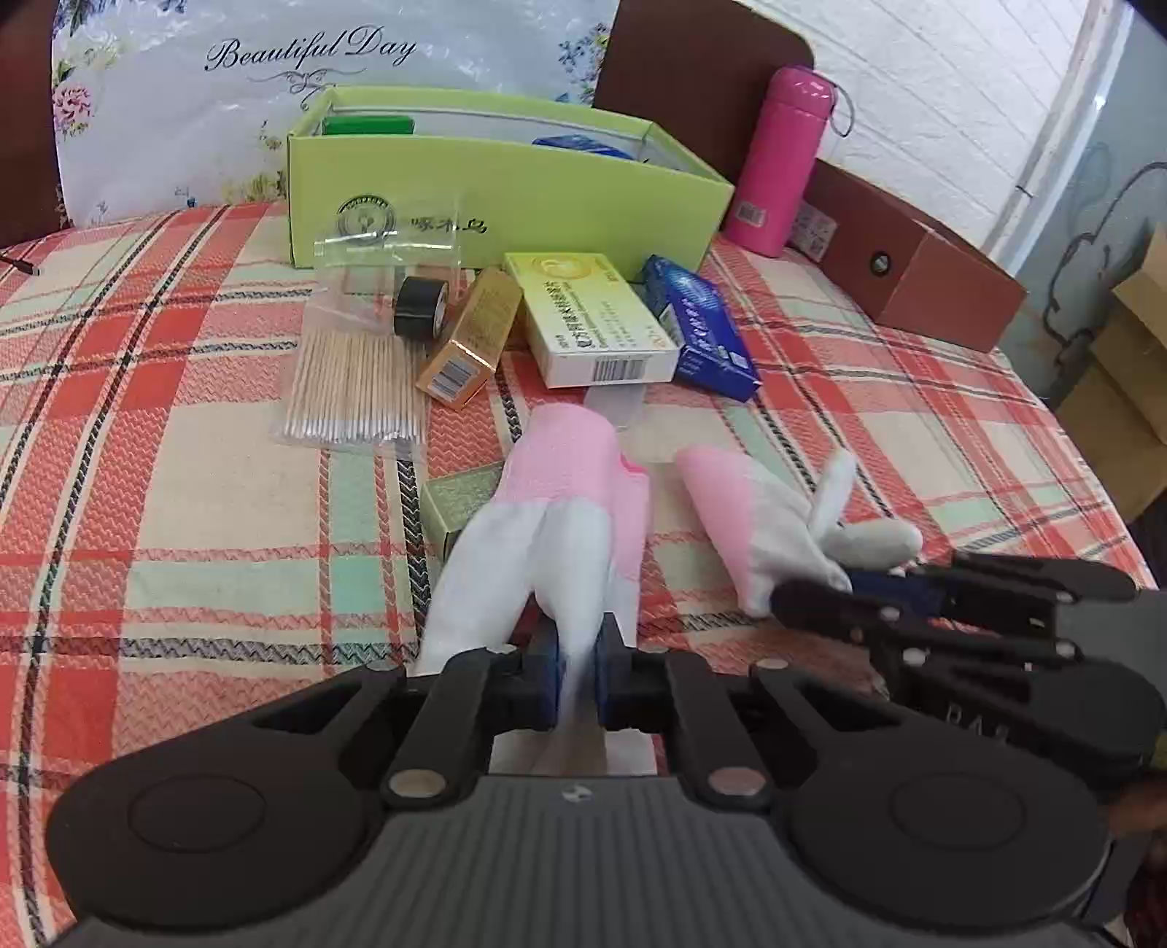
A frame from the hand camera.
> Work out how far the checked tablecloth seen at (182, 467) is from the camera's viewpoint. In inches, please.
Close to 7.1 inches.
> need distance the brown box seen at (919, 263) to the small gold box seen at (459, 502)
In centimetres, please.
46.7 centimetres
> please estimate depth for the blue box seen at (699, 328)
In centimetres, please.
Approximately 29.5 centimetres.
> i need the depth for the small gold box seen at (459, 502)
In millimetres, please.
I'd say 180 millimetres.
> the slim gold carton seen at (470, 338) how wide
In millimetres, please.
Around 24 millimetres, I'd say.
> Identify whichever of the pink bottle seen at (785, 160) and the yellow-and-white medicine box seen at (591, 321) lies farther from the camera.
the pink bottle
